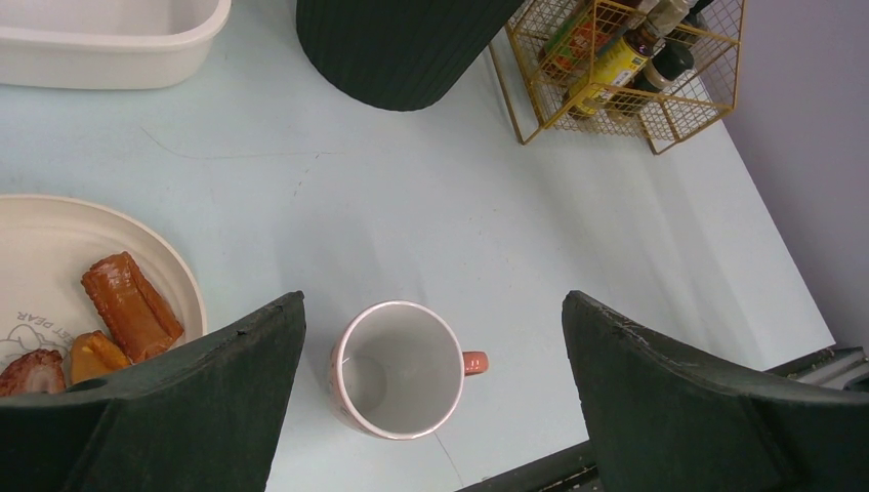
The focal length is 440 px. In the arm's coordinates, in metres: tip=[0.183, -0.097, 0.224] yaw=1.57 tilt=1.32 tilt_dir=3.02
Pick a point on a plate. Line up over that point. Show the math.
Plate: pixel (61, 233)
Where the gripper would land: (318, 382)
Offset right in the image ≈ -0.179 m
Offset up in the image ≈ 0.085 m
Image right, in the arm's axes = (cos(yaw), sin(yaw)) = (cos(1.57), sin(1.57)) = (0.001, 1.000)
Image up, in the arm's axes = (-sin(yaw), cos(yaw)) = (-1.000, 0.001)
Move = offset right × image right + offset up × image up = -0.179 × (0.001, 1.000) + 0.085 × (-1.000, 0.001) = (-0.085, -0.179) m
Goal = tip + move = (0.183, -0.097) + (-0.085, -0.179) = (0.098, -0.276) m
Distance to move = √((-0.085)² + (-0.179)²) = 0.198 m
Lined up already (within 0.02 m)? 0.198 ≥ 0.02, so no
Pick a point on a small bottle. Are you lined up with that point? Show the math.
Small bottle: pixel (620, 64)
Where the gripper would land: (318, 382)
Offset right in the image ≈ 0.258 m
Offset up in the image ≈ 0.317 m
Image right, in the arm's axes = (cos(yaw), sin(yaw)) = (cos(1.57), sin(1.57)) = (0.001, 1.000)
Image up, in the arm's axes = (-sin(yaw), cos(yaw)) = (-1.000, 0.001)
Move = offset right × image right + offset up × image up = 0.258 × (0.001, 1.000) + 0.317 × (-1.000, 0.001) = (-0.317, 0.258) m
Goal = tip + move = (0.183, -0.097) + (-0.317, 0.258) = (-0.134, 0.161) m
Distance to move = √((-0.317)² + 0.258²) = 0.409 m
Lined up (within 0.02 m)? 0.409 ≥ 0.02, so no
